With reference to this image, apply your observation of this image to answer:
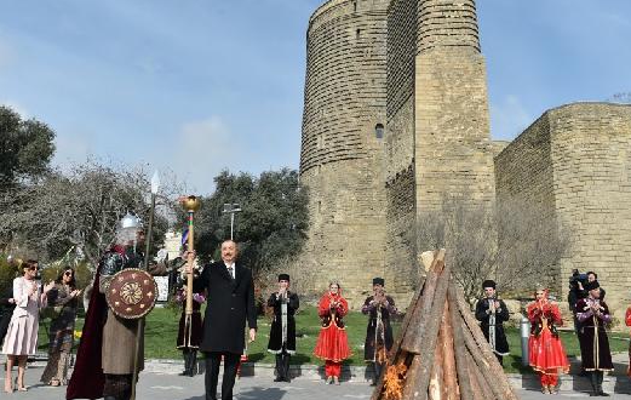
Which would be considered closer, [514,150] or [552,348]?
[552,348]

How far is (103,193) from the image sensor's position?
2471cm

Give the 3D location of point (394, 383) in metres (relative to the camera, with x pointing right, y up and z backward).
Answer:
(0.84, -1.96, -5.68)

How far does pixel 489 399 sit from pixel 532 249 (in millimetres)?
18189

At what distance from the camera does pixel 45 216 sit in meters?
24.6

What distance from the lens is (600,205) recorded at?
25.7 m

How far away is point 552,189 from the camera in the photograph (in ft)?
87.1

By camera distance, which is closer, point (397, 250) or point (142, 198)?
point (142, 198)

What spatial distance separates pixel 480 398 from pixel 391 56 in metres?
33.1

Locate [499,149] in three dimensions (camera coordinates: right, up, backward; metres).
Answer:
(13.87, 3.79, -40.74)

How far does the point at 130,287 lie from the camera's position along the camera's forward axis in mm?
5027

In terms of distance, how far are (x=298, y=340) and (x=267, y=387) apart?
20.5 ft

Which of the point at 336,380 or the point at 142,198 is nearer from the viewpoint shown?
the point at 336,380

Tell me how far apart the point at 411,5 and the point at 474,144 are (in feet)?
32.6

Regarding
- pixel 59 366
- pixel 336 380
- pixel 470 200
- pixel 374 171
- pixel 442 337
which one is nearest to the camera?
pixel 442 337

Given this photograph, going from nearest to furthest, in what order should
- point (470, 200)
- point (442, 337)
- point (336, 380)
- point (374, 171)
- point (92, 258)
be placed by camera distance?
1. point (442, 337)
2. point (336, 380)
3. point (92, 258)
4. point (470, 200)
5. point (374, 171)

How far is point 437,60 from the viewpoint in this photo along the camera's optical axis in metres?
28.3

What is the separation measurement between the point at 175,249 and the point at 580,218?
55.1 metres

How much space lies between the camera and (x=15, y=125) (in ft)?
99.8

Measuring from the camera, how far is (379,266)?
118 ft

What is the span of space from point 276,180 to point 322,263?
6.71 m

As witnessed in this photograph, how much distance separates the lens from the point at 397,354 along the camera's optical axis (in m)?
5.81

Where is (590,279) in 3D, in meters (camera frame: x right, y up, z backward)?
(5.39, -1.56, -10.66)
